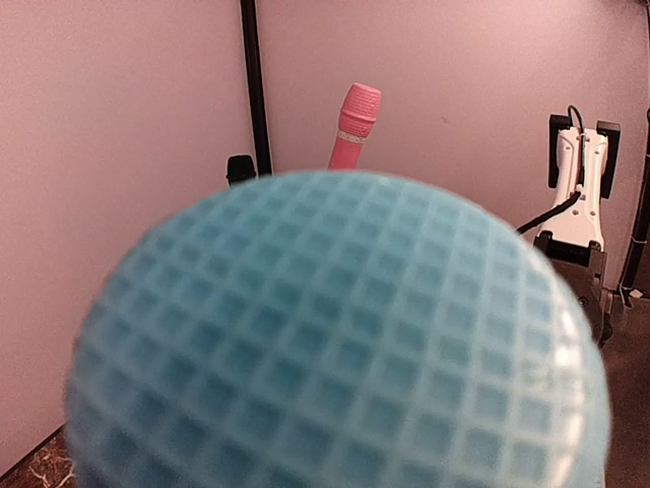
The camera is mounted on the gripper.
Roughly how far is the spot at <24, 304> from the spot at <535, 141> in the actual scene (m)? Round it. About 1.05 meters apart.
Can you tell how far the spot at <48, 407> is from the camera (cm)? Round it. Around 45 centimeters.
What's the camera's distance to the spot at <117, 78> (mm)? It's about 530 millimeters away.
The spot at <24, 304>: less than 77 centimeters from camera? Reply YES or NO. YES.
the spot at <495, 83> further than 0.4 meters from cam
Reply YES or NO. YES.
